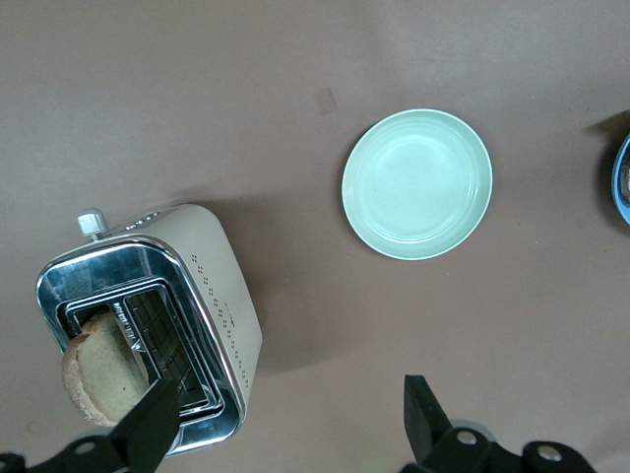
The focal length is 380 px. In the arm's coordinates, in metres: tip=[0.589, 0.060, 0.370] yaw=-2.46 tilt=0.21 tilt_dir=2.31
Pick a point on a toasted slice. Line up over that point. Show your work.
Toasted slice: pixel (99, 374)
Going straight down, the gripper lands at: (307, 206)
Error right in the image: about -0.194 m
Error up in the image: about -0.113 m
Image right, in the arm's axes = (cos(yaw), sin(yaw)) = (cos(-2.46), sin(-2.46)) = (-0.777, -0.630)
Image up, in the arm's axes = (-sin(yaw), cos(yaw)) = (0.630, -0.777)
Move = error right * image right + error up * image up = -0.194 * (-0.777, -0.630) + (-0.113) * (0.630, -0.777) = (0.080, 0.210) m
Goal = tip + move = (0.589, 0.060) + (0.080, 0.210) = (0.669, 0.270) m
Distance to move = sqrt(0.080^2 + 0.210^2) = 0.225 m
Lined up before the move (within 0.02 m)? 0.225 >= 0.02, so no
